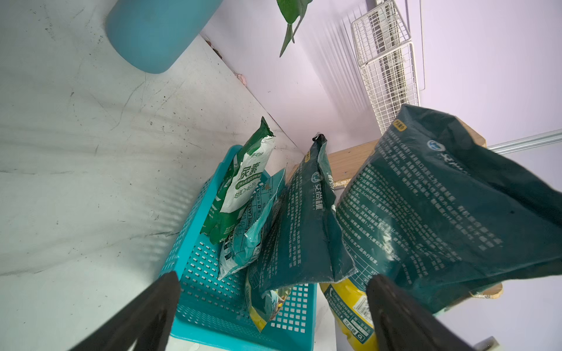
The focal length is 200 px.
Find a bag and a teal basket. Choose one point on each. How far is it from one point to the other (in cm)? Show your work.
Bag: pixel (241, 179), depth ≈ 28.2 cm
Teal basket: pixel (223, 332), depth ≈ 25.7 cm
Difference across the image ≈ 18.6 cm
Depth difference = 28.2 − 25.7 = 2.5 cm
Straight-line distance = √(difference across the image² + depth difference²) = √(18.6² + 2.5²) = 18.8 cm
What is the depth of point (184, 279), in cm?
31.7
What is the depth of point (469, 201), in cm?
18.2
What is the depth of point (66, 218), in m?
0.228
